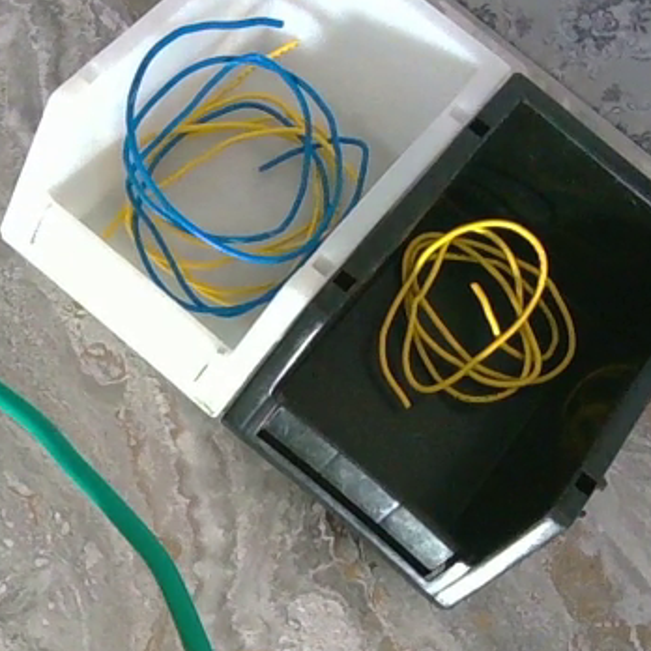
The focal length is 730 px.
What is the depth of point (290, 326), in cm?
26.7
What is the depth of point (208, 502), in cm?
32.1
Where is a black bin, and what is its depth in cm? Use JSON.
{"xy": [457, 487], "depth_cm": 32.9}
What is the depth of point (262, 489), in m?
0.325
